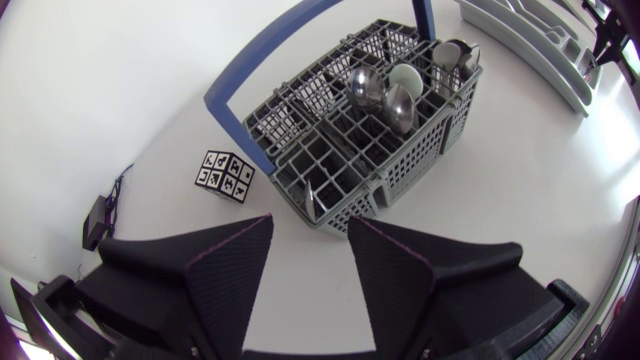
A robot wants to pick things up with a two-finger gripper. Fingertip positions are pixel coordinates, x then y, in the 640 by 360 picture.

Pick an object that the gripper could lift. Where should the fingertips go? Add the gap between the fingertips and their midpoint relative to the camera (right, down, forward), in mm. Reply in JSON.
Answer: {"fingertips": [[216, 200], [242, 155]], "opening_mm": 82, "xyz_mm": [-125, 22, 333]}

